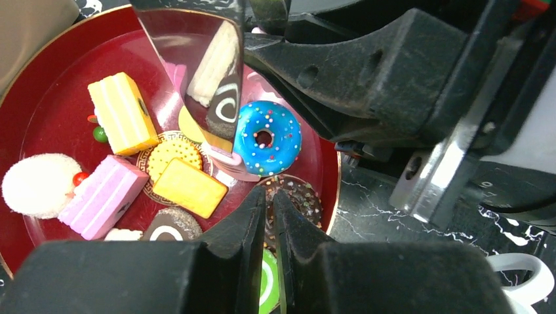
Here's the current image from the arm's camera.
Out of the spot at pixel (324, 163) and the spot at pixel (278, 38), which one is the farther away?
Looks like the spot at pixel (324, 163).
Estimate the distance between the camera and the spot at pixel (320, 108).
Maybe 125 mm.
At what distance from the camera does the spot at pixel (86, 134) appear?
That's 263 mm.
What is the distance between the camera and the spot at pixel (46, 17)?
I'd estimate 235 mm.
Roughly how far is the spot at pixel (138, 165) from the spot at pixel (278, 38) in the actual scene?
About 203 mm, straight-line.
